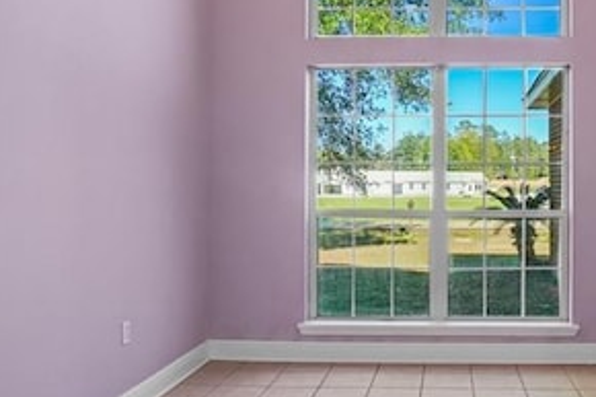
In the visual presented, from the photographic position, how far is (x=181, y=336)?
3967 mm

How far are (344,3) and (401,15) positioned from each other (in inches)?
14.8

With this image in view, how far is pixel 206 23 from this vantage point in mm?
4212

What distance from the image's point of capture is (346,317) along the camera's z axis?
4267 mm

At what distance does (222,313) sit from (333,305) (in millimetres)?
677

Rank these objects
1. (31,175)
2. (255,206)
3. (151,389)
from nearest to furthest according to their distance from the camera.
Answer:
(31,175) < (151,389) < (255,206)

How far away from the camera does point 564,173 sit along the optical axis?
394 centimetres

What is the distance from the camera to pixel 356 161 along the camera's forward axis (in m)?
4.26

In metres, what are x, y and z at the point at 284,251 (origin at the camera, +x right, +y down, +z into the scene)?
(-0.06, 0.32, 4.24)

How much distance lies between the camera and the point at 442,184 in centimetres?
412

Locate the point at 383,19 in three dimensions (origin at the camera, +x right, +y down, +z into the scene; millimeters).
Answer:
(543, -1136, 4157)

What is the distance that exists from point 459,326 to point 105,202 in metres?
2.18

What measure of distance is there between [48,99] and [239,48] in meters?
1.73

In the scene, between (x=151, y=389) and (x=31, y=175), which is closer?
(x=31, y=175)

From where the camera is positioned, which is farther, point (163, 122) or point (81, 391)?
point (163, 122)

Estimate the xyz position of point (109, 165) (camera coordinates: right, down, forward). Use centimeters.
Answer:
(-79, -15, 315)

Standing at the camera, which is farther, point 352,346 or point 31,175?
point 352,346

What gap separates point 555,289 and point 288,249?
1683mm

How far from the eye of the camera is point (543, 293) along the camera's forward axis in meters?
4.00

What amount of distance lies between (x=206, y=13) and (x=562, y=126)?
230 cm

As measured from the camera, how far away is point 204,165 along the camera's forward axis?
13.9ft

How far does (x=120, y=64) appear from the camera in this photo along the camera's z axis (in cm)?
323

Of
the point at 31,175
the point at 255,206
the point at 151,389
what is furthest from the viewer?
the point at 255,206
